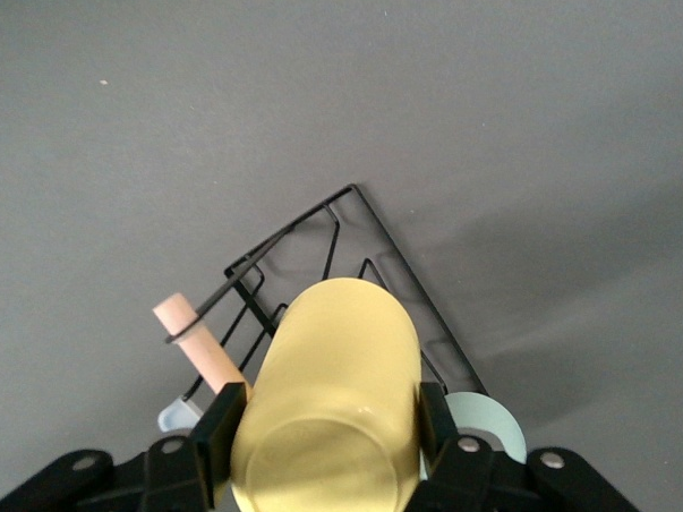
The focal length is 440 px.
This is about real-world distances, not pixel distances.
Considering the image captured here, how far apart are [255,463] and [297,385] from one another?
0.02 meters

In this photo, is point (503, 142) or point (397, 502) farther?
point (503, 142)

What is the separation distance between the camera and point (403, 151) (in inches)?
12.78

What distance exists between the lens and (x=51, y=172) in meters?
0.37

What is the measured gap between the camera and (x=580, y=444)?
14.87 inches

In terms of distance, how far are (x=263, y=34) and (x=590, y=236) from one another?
0.930 ft

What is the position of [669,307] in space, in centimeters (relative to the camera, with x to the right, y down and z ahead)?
(25.5, 4.0, 33.1)

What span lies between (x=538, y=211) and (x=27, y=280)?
1.461ft

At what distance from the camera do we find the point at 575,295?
1.112ft

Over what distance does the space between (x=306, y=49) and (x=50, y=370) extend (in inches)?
15.21

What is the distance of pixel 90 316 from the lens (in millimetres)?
407

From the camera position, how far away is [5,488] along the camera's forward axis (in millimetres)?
486

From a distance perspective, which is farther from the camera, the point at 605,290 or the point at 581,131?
the point at 605,290

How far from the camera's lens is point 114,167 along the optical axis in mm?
360

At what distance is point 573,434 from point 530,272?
0.518ft

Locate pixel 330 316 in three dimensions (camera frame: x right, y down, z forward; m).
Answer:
(-0.004, 0.022, 0.162)

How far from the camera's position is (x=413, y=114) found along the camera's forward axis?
0.32 meters

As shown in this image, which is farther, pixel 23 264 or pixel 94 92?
pixel 23 264

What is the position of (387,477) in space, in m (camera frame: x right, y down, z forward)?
(0.013, 0.062, 0.122)

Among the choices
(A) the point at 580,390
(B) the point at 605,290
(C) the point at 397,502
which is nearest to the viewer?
(C) the point at 397,502

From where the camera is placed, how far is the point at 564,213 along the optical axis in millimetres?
321

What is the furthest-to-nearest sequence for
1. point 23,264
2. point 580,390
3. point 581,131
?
point 23,264
point 580,390
point 581,131

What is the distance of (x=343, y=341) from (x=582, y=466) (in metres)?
0.07
